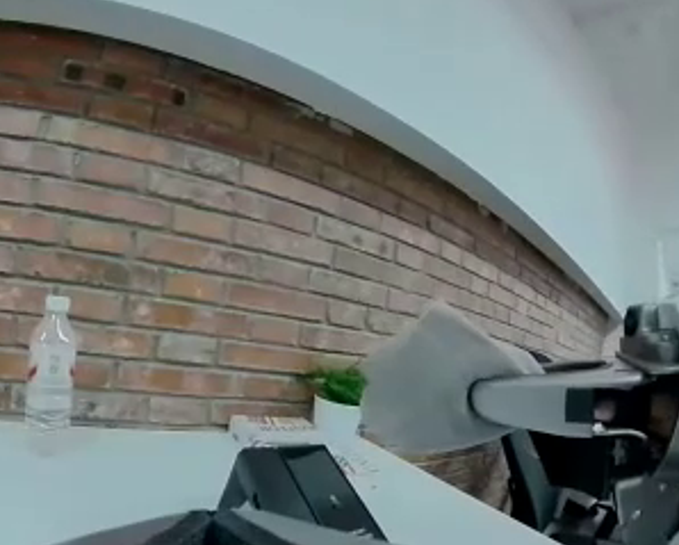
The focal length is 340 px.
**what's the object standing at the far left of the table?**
clear plastic bottle

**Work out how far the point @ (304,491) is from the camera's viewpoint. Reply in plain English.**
About 303mm from the camera.

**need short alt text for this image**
Robot gripper view of a white table by a brick wall

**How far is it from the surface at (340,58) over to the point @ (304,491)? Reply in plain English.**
Estimated: 708mm.

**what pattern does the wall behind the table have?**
Rows of reddish-brown bricks with visible mortar lines.

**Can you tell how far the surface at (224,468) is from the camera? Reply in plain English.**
It's about 449mm away.

